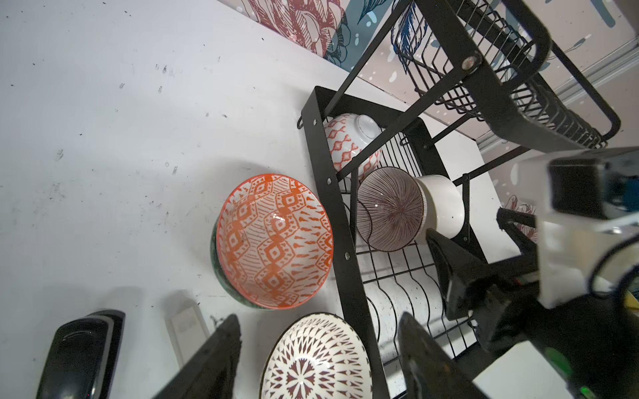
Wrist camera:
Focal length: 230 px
[request] If you covered the left half of this photo with your hand, would most of the white bowl near (444, 202) still be visible?
[reply] yes
[request] Swinging the camera left or right: which one points it more away from the white bowl near (444, 202)?
[reply] left
